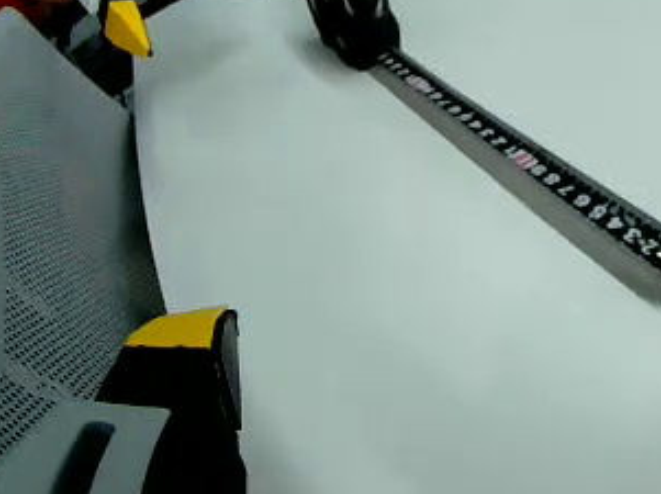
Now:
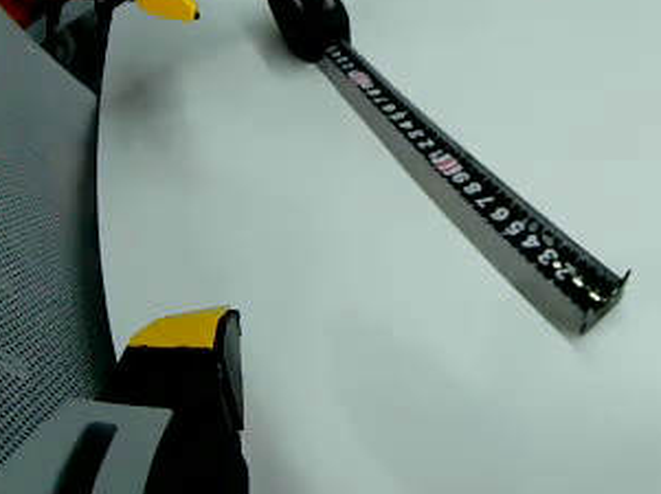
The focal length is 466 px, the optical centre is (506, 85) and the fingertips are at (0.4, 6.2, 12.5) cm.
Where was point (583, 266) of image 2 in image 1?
out of view
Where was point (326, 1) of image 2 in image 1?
[376, 9]
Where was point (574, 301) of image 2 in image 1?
out of view
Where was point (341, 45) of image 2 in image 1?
[393, 51]
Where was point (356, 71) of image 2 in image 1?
[413, 76]
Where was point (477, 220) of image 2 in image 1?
[561, 208]
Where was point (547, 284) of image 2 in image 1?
[636, 259]
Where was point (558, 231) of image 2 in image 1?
[639, 211]
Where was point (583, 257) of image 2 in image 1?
out of view
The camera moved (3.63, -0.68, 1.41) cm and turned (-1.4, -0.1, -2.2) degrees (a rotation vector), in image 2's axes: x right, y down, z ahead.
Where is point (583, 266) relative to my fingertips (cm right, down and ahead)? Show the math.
Same point in image 1: out of view, so can't triangulate
Depth ≈ 17.3 cm
Right of the camera ≈ 3.0 cm
Down from the camera ≈ 7.1 cm
From the fingertips = (right, down, depth) - fingertips = (3.0, 7.1, 17.3) - (0.4, 6.2, 12.5) = (2.6, 0.9, 4.8) cm
Between the fingers? no
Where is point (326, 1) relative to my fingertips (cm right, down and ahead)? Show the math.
Same point in image 1: (376, 9)
Lens distortion: too large to triangulate
Depth ≈ 30.2 cm
Right of the camera ≈ -12.5 cm
Down from the camera ≈ -5.9 cm
From the fingertips = (right, down, depth) - fingertips = (-12.5, -5.9, 30.2) - (0.4, 6.2, 12.5) = (-12.9, -12.1, 17.7) cm
Between the fingers? no
